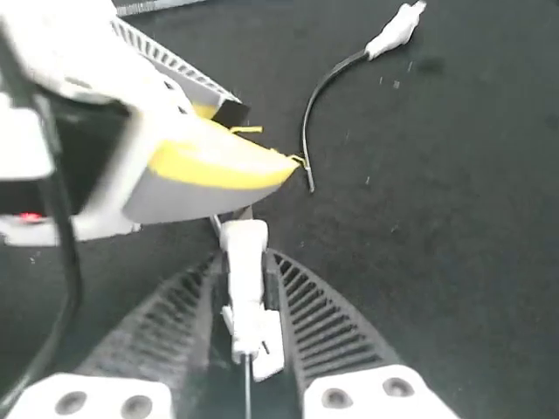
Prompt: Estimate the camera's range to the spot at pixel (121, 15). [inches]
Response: I'd estimate 9.6in.

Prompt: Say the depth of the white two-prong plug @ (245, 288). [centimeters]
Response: 12.0cm from the camera.

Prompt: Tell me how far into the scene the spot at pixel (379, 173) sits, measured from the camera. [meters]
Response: Around 0.234m.

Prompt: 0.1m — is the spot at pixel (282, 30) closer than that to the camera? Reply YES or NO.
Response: NO

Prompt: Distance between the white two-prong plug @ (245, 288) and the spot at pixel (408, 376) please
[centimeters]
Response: The distance is about 5.5cm.

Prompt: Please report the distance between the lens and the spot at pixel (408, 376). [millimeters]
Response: Estimated at 77mm.

